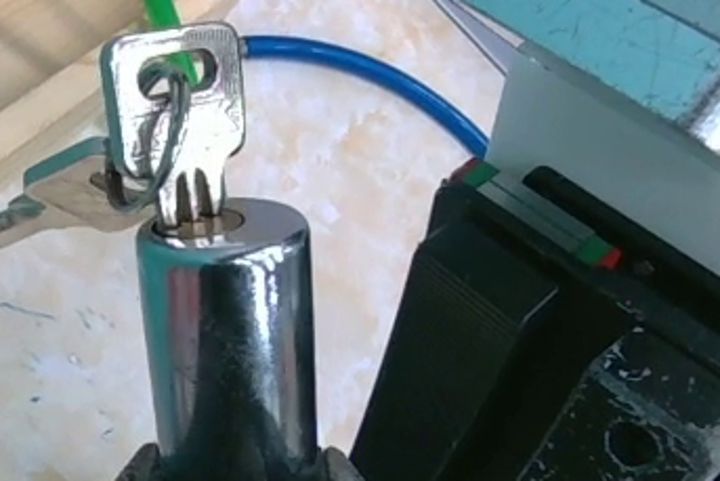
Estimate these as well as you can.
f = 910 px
[INFO] the cylinder at 225,274 camera distance (mm): 112
[INFO] the silver key at 139,116 width (mm): 17
